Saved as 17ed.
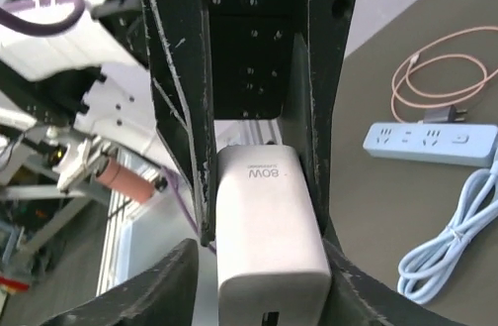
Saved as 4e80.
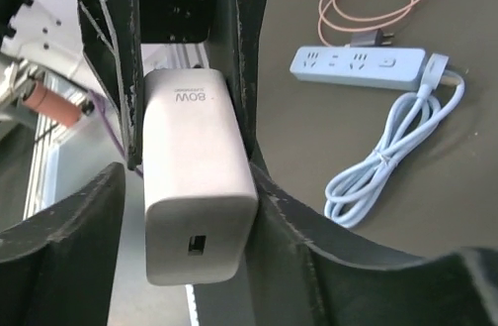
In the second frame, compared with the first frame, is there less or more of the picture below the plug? More
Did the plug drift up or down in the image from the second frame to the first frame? Down
